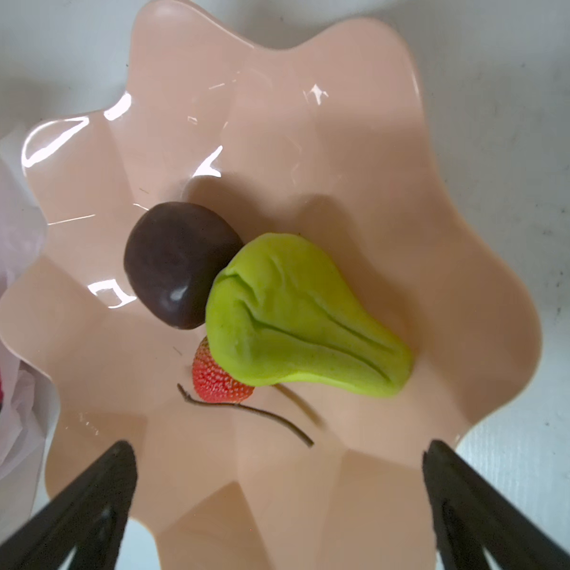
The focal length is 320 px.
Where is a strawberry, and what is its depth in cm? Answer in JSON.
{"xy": [215, 384], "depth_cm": 17.2}
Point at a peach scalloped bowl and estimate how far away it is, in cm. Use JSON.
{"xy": [288, 139], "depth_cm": 14.9}
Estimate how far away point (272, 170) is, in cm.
16.5
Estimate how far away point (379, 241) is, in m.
0.13
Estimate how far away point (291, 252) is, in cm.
14.0
